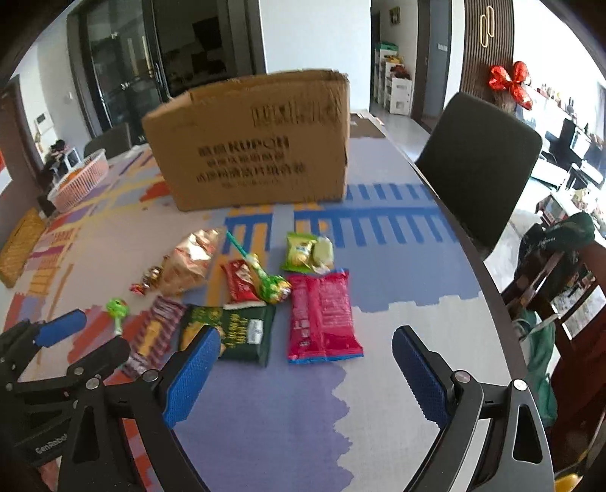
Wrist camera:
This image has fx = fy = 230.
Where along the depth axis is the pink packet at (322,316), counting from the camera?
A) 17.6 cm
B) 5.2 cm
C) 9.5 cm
A
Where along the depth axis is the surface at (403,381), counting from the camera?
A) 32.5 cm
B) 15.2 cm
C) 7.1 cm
B
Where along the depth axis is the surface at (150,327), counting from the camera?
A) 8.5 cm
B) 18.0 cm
B
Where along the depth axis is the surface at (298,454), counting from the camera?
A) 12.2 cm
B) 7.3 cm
A
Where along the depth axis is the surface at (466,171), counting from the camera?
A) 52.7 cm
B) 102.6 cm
A
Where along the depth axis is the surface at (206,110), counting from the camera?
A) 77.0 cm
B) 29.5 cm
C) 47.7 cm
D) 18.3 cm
D
